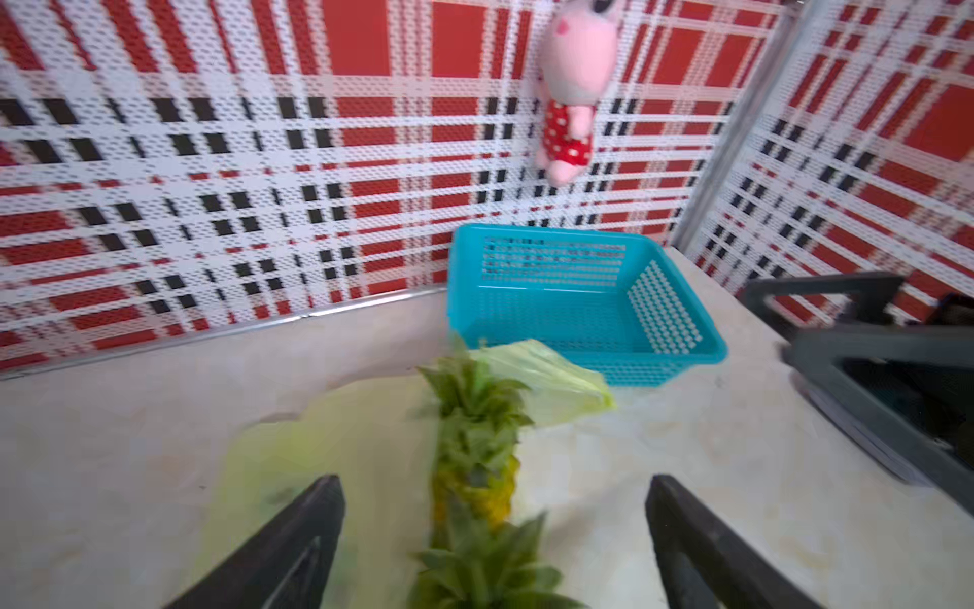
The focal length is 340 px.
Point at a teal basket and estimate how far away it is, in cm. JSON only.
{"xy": [583, 290], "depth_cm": 63.7}
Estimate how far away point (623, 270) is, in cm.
62.2
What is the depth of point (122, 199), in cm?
38.2
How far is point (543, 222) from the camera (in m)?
0.676
